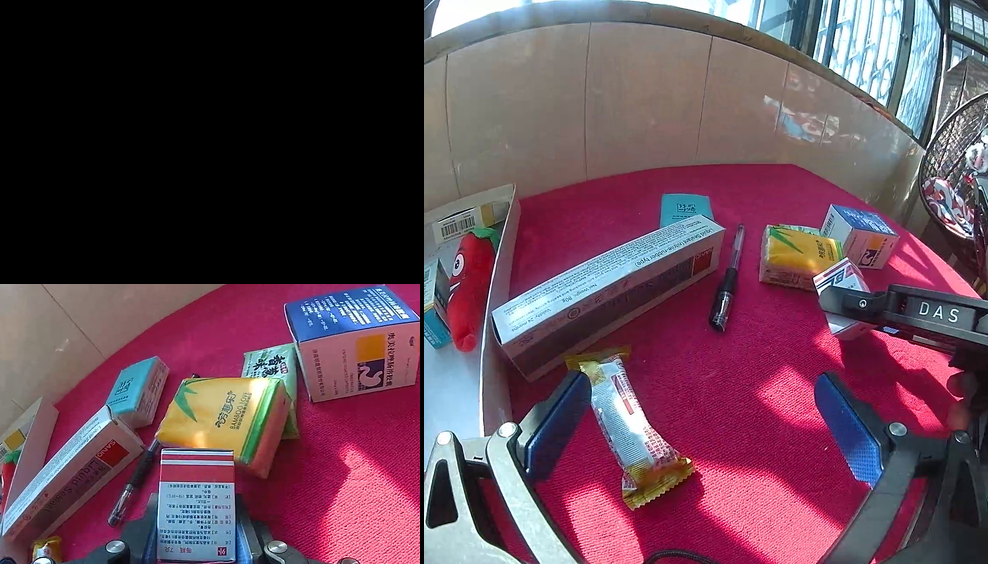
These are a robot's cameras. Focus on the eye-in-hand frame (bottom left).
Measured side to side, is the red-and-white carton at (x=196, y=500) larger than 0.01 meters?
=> Yes
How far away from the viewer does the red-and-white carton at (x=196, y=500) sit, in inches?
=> 3.9 inches
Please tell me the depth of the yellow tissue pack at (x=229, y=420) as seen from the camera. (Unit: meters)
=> 0.129 meters
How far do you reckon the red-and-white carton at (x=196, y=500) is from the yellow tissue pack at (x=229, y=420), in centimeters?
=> 5.0 centimeters
